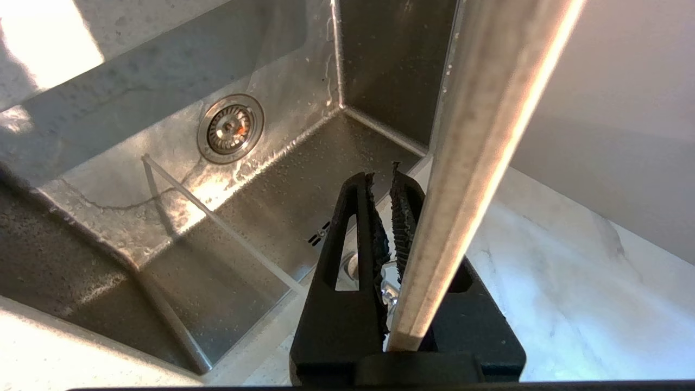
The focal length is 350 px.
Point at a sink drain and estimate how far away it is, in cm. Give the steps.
Location: (230, 128)
Edges: (200, 149), (260, 108)
Span in pixels = √((260 - 200)² + (149 - 108)²) = 73 px
Real span ≈ 11.2 cm
Distance from the camera = focal length · real span / span in pixels = 350 · 11.2 / 73 = 53.7 cm
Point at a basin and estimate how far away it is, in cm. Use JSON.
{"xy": [119, 261], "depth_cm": 49.0}
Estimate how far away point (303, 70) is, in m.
0.580
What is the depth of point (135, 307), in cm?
48.1
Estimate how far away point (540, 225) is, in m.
0.666
